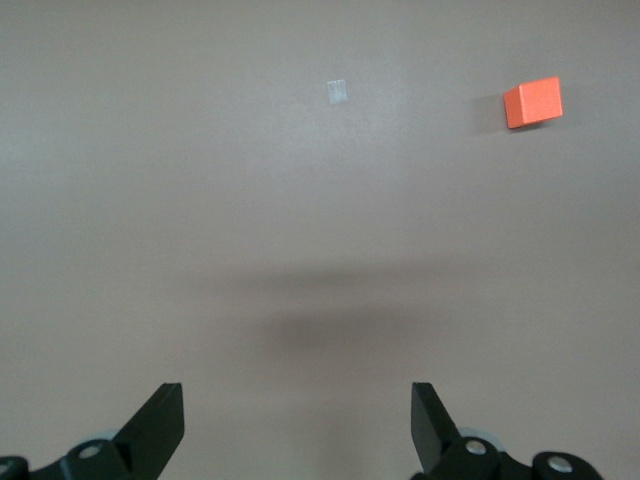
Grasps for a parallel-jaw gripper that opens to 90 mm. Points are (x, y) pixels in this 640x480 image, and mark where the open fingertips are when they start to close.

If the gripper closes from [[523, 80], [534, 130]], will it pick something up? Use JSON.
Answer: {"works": true}

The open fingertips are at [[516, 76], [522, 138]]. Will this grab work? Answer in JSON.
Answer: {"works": true}

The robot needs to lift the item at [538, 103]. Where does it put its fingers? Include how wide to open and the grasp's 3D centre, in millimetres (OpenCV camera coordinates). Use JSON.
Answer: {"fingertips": [[527, 75], [529, 135]], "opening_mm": 78, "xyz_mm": [275, -186, 515]}

